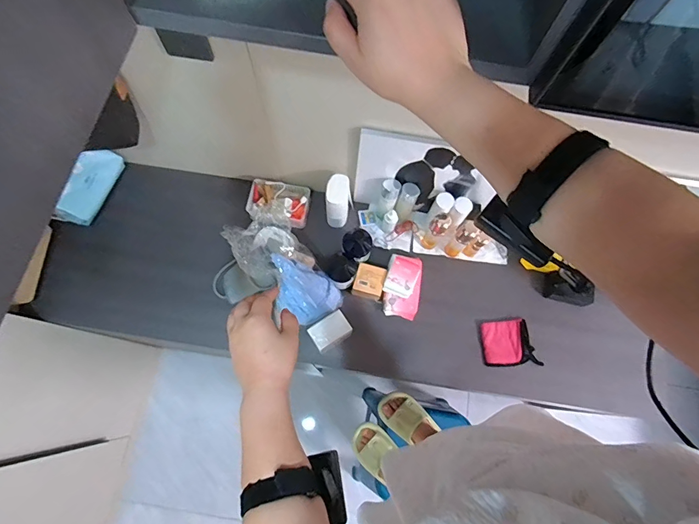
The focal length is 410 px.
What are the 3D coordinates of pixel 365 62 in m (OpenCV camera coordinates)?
(0.013, -0.155, 0.317)

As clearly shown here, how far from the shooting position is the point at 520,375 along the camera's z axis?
1.094 metres

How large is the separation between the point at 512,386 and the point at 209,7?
3.579 feet

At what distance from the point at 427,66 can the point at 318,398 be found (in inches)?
65.22

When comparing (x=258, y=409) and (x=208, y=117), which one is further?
(x=208, y=117)

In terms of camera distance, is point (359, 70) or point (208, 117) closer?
point (359, 70)

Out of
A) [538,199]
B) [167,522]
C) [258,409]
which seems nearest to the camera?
[538,199]

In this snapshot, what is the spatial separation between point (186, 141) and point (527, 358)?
3.485 feet

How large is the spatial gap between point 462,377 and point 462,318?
15.9 centimetres

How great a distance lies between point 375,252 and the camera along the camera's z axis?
44.62 inches

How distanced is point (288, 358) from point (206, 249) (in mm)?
708

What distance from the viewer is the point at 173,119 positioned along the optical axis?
0.963 m

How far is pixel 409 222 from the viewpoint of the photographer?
1.191 m

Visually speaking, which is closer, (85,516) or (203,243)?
(203,243)

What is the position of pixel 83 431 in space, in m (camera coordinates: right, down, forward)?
(-0.959, 0.611, 1.474)

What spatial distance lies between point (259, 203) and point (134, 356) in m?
0.981

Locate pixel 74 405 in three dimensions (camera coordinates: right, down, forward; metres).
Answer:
(-0.979, 0.511, 1.454)

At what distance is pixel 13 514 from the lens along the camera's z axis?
1313 millimetres

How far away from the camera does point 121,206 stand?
116.5cm

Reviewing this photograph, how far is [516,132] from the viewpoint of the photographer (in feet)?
0.964

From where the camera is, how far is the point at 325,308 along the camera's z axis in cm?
100.0

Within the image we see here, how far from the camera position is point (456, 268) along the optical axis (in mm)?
1147

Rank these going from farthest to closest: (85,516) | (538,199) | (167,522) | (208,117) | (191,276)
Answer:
(167,522), (85,516), (191,276), (208,117), (538,199)
